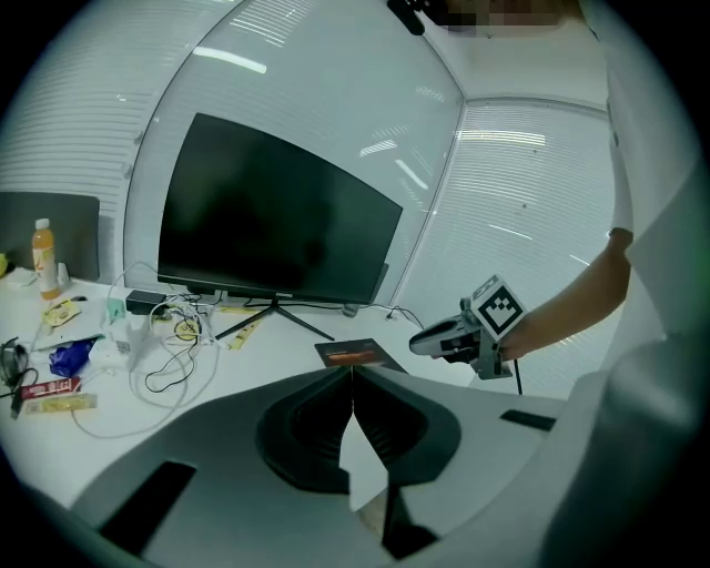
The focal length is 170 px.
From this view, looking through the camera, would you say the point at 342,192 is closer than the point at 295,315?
Yes

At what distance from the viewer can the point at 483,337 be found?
0.201 metres

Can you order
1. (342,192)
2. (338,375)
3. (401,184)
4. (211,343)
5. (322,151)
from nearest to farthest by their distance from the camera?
(338,375) < (211,343) < (342,192) < (322,151) < (401,184)

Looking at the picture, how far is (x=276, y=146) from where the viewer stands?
0.278 metres

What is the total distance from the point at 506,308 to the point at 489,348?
0.206ft

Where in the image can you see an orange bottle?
(42, 254)

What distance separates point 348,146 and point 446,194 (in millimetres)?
689

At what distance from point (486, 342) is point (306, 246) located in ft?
1.355

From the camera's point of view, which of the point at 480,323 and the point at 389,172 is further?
the point at 389,172

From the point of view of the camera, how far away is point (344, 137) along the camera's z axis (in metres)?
0.483

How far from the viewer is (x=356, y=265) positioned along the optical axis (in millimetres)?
512

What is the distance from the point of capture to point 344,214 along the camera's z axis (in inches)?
16.78

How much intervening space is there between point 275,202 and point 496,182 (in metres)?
1.055

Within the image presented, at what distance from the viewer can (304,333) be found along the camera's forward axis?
47.9 cm

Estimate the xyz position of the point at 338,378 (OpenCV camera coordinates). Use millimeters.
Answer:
(-8, 53, 87)

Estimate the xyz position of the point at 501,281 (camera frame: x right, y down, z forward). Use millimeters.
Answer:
(207, -5, 189)

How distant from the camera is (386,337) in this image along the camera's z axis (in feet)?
2.106

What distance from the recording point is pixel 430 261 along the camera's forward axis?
93.0 cm
